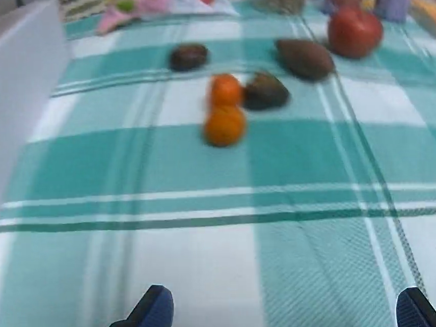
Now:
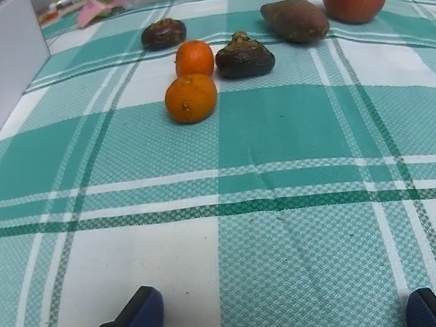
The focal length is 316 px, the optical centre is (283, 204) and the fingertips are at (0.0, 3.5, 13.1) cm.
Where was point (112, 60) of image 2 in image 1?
[141, 75]
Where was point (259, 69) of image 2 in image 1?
[276, 102]
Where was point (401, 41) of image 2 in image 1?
[393, 78]
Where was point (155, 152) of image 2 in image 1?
[198, 169]
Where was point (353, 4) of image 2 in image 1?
[354, 44]
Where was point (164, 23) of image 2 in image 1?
[191, 47]
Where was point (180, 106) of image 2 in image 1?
[219, 133]
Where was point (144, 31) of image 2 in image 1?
[171, 52]
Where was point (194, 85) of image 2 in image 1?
[229, 116]
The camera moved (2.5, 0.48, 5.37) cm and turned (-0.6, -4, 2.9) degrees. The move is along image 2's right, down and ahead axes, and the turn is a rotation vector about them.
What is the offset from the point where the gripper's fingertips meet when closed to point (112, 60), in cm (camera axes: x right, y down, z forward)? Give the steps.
Same point in image 1: (141, 75)
Lens distortion: too large to triangulate
Estimated depth ≈ 24.5 cm
Right of the camera ≈ -16.2 cm
Down from the camera ≈ -13.7 cm
Offset = (right, down, depth) − fingertips = (-16.2, -13.7, 24.5) − (0.0, 3.5, 13.1) = (-16.2, -17.2, 11.4) cm
Between the fingers? no
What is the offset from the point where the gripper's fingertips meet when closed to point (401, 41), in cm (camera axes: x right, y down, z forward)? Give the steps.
Same point in image 1: (393, 78)
Lens distortion: too large to triangulate
Estimated depth ≈ 25.9 cm
Right of the camera ≈ 11.4 cm
Down from the camera ≈ -15.7 cm
Offset = (right, down, depth) − fingertips = (11.4, -15.7, 25.9) − (0.0, 3.5, 13.1) = (11.4, -19.2, 12.8) cm
Between the fingers? no
